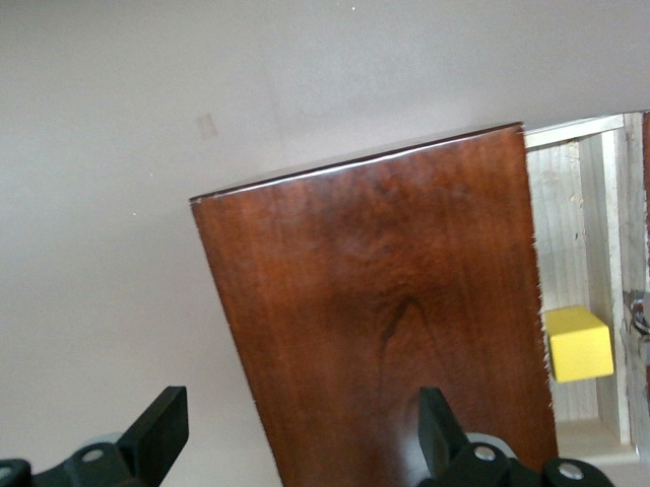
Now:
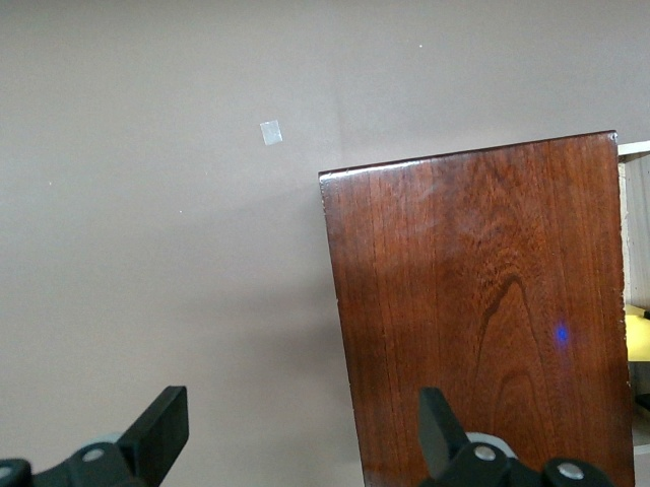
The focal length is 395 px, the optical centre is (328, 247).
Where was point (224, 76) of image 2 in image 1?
[152, 72]
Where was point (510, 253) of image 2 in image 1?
[403, 272]
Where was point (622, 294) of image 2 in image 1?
[540, 313]
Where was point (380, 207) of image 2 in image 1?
[255, 231]
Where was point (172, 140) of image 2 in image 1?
[114, 144]
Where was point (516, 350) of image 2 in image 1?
[420, 372]
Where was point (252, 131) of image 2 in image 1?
[187, 127]
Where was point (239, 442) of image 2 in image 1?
[221, 421]
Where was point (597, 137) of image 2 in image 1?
[499, 133]
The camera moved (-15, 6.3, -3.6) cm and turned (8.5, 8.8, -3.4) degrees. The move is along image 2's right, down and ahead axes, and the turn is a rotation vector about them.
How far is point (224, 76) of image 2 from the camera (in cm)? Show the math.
Same point in image 1: (152, 72)
Lens distortion: small
Corrected for the turn = (152, 72) rotated by (-8.5, -8.8, 3.4) degrees = (96, 115)
Disparity in x = 96 - 224 = -128 px
Pixels from centre = 96 - 328 = -232 px
Depth = (focal length * move right - pixels from centre * move ahead) / disparity = (395 * (-15) - (-232) * (-3.6)) / (-128) = (-5925 - 835.2) / (-128) = -6760.2 / (-128) = 52.8 cm
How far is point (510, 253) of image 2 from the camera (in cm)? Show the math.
Same point in image 1: (403, 272)
Lens distortion: small
Corrected for the turn = (403, 272) rotated by (-8.5, -8.8, 3.4) degrees = (339, 334)
Disparity in x = 339 - 510 = -171 px
Pixels from centre = 339 - 328 = 11 px
Depth = (focal length * move right - pixels from centre * move ahead) / disparity = (395 * (-15) - 11 * (-3.6)) / (-171) = (-5925 - (-39.6)) / (-171) = -5885.4 / (-171) = 34.4 cm
